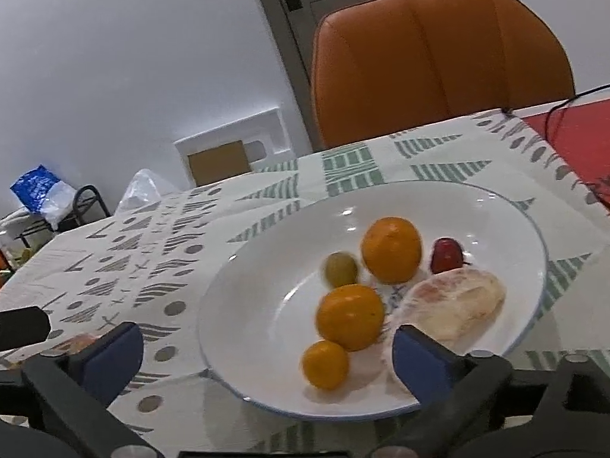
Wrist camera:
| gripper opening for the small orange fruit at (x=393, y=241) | 38 mm |
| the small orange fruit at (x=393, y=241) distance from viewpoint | 265 mm |
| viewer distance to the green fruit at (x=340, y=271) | 281 mm |
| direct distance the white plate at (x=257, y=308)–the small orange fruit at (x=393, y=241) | 98 mm |
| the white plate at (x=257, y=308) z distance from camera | 289 mm |
